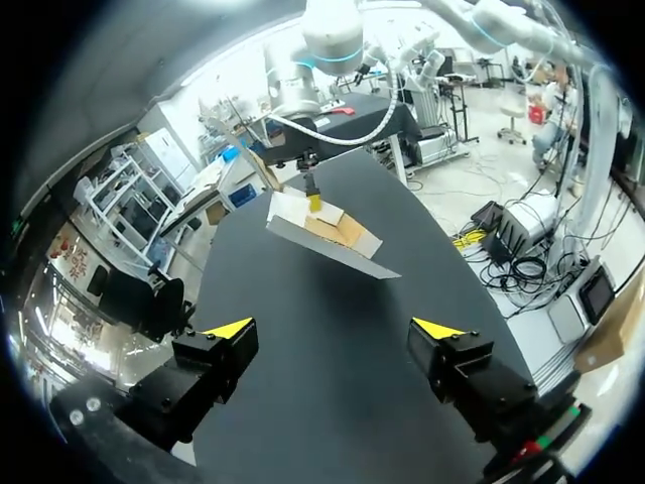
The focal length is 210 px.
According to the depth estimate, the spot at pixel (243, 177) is 11ft from the camera.
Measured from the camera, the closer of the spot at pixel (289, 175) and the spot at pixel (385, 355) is the spot at pixel (385, 355).
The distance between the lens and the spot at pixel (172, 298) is 4ft.
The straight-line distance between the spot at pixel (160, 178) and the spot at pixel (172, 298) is 9ft.
